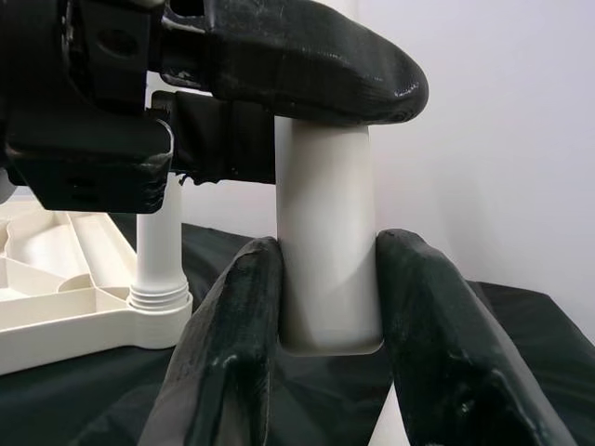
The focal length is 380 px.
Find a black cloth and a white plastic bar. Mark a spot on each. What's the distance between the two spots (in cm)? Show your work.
Black cloth: pixel (94, 399), depth ≈ 26.8 cm
White plastic bar: pixel (325, 180), depth ≈ 9.0 cm
Gap in the image plane ≈ 20.5 cm
Depth gap = 26.8 - 9.0 = 17.8 cm
Distance = √(gap in the image plane² + depth gap²) = √(20.5² + 17.8²) = 27.1 cm
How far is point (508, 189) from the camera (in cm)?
48.1
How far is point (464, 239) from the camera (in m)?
0.52
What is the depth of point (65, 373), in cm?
28.9
